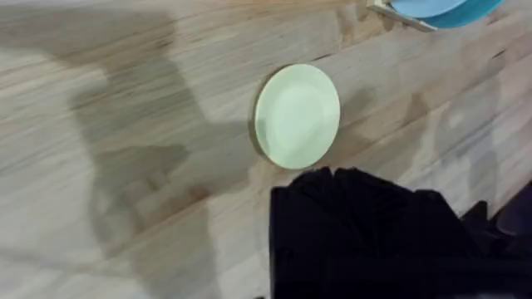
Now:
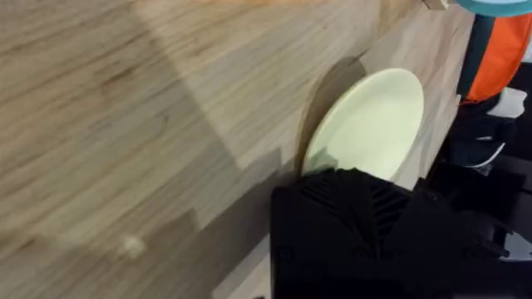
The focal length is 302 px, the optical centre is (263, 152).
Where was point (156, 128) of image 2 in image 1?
[176, 66]
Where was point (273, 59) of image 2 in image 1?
[241, 48]
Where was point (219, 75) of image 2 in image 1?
[207, 51]
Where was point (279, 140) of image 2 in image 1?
[249, 93]
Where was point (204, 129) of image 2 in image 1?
[199, 73]
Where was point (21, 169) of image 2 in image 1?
[131, 67]
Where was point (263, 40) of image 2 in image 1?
[233, 39]
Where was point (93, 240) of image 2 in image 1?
[149, 102]
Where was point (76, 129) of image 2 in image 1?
[148, 59]
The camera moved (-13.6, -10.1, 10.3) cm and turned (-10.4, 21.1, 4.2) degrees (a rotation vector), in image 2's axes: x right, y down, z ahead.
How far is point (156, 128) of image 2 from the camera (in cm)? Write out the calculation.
Same point in image 1: (176, 66)
Lens distortion: small
Corrected for the turn = (176, 66) rotated by (10.4, -21.1, -4.2) degrees = (8, -11)
Parallax in x = 8 - 156 = -148 px
Pixels from centre = 8 - 263 = -255 px
Depth = (focal length × move right - pixels from centre × move ahead) / parallax = (302 × (-13.6) - (-255) × 10.3) / (-148) = (-4107.2 - (-2626.5)) / (-148) = -1480.7 / (-148) = 10.0 cm
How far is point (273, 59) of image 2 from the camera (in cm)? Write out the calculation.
Same point in image 1: (241, 48)
Lens distortion: small
Corrected for the turn = (241, 48) rotated by (10.4, -21.1, -4.2) degrees = (100, -28)
Parallax in x = 100 - 273 = -173 px
Pixels from centre = 100 - 263 = -163 px
Depth = (focal length × move right - pixels from centre × move ahead) / parallax = (302 × (-13.6) - (-163) × 10.3) / (-173) = (-4107.2 - (-1678.9)) / (-173) = -2428.3 / (-173) = 14.0 cm
